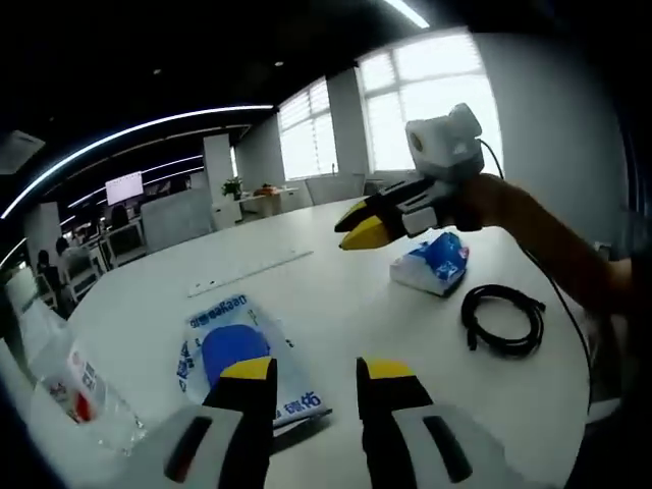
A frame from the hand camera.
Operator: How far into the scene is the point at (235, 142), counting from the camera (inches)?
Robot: 220.3 inches.
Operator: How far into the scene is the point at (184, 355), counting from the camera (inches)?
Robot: 8.1 inches.
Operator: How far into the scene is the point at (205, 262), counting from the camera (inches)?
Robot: 20.8 inches.
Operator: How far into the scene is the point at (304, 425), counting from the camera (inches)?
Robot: 5.4 inches.
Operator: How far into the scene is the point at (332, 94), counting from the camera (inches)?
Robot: 103.5 inches.
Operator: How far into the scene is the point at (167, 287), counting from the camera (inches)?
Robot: 15.8 inches.
